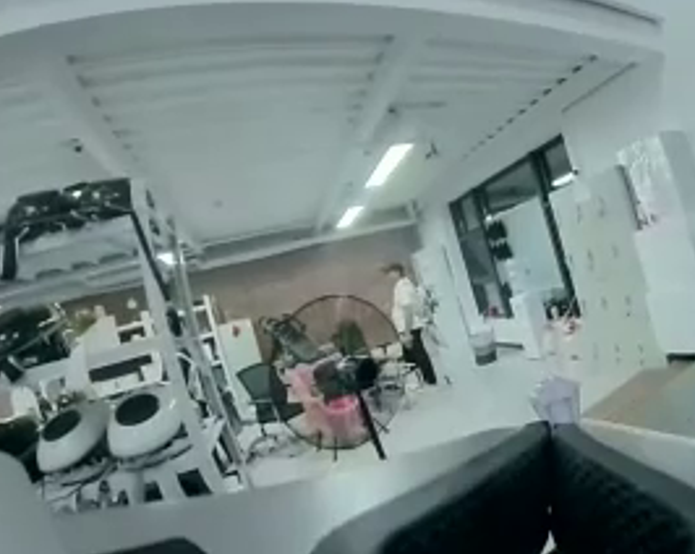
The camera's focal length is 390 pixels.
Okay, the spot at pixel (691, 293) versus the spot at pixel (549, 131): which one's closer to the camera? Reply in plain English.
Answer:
The spot at pixel (691, 293) is the nearer one.
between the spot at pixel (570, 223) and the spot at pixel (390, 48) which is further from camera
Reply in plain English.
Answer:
The spot at pixel (570, 223) lies farther out.
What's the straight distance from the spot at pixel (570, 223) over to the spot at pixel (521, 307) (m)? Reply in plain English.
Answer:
Looks like 1.74 meters.
